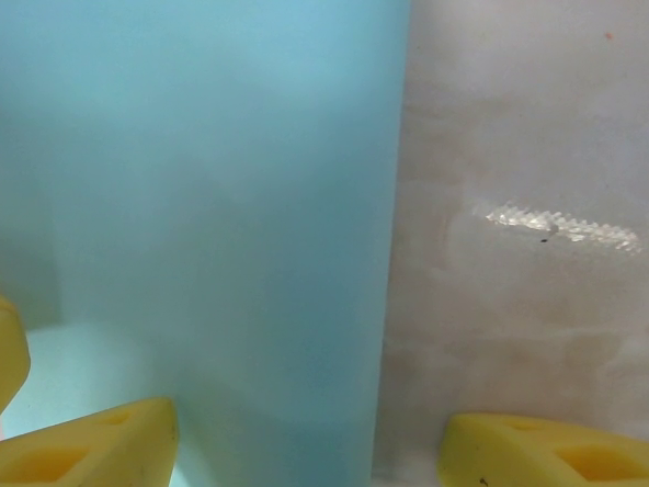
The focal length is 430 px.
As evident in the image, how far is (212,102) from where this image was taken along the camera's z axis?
7.2 centimetres

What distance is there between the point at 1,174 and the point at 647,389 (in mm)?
125

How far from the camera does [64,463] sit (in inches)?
2.70

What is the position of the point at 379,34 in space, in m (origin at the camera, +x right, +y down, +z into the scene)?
(0.009, -0.032, 0.067)

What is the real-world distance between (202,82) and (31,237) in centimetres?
4.6

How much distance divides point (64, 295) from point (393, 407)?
6.8 centimetres

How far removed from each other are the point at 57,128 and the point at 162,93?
0.022 metres

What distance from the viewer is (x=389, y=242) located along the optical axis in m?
0.075

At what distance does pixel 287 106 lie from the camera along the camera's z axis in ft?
0.230

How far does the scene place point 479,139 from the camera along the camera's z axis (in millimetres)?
71

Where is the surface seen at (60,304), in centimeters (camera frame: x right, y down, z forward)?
(-5.3, 1.2, 8.5)

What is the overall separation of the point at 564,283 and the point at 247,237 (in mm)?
55

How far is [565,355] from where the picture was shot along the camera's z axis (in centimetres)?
7.6

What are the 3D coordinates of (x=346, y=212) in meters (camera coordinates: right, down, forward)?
(0.004, -0.005, 0.073)

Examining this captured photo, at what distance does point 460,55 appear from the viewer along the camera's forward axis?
0.069m

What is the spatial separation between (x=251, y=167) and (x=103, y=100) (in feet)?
0.095

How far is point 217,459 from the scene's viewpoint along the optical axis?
88 mm

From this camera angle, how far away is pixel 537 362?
7.7cm
